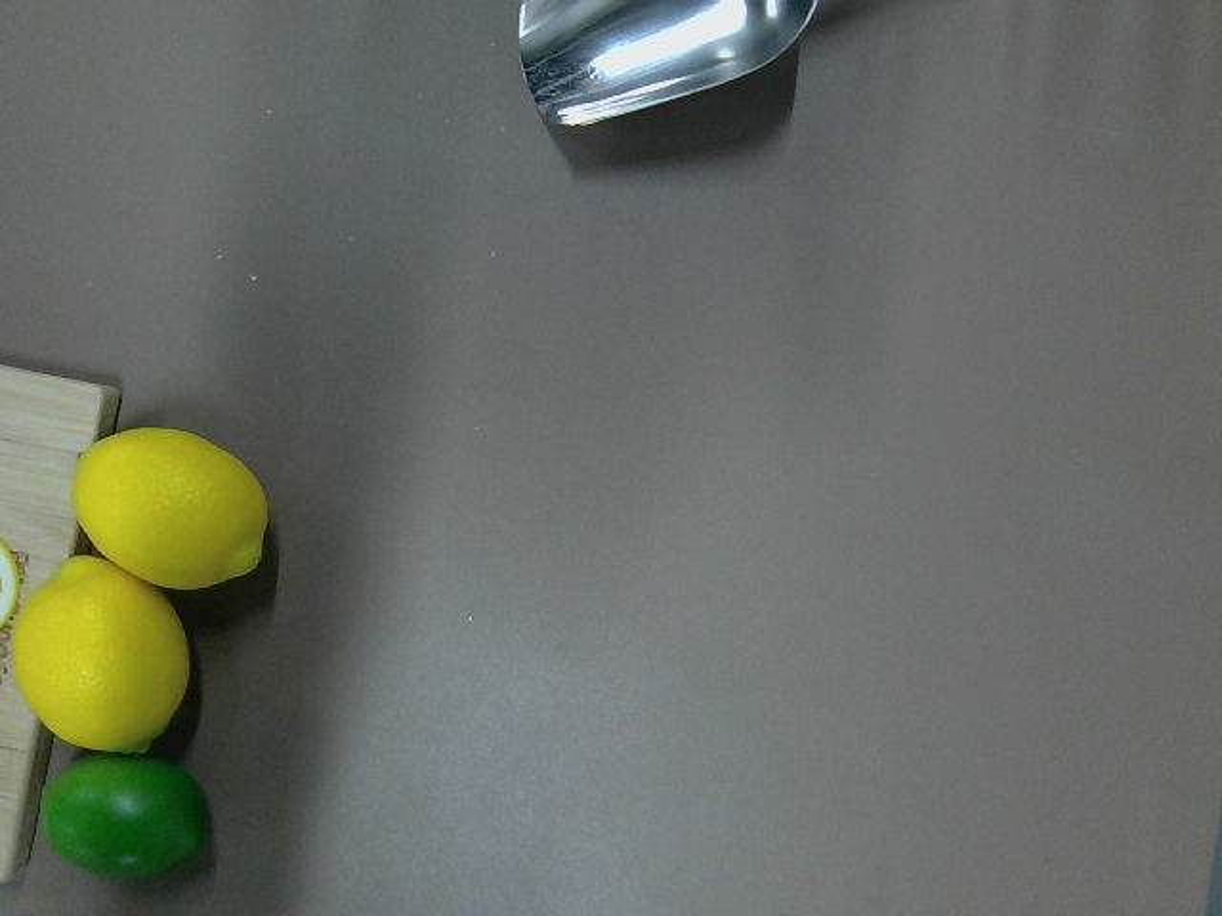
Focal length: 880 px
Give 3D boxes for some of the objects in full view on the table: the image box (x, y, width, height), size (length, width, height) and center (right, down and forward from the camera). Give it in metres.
1. yellow lemon: [11, 555, 178, 197]; [0.077, 0.068, 0.059]; [-0.223, 0.087, 0.404] m
2. yellow lemon: [73, 427, 194, 163]; [0.081, 0.064, 0.058]; [-0.194, 0.021, 0.406] m
3. green lime: [42, 754, 166, 124]; [0.068, 0.048, 0.047]; [-0.218, 0.160, 0.409] m

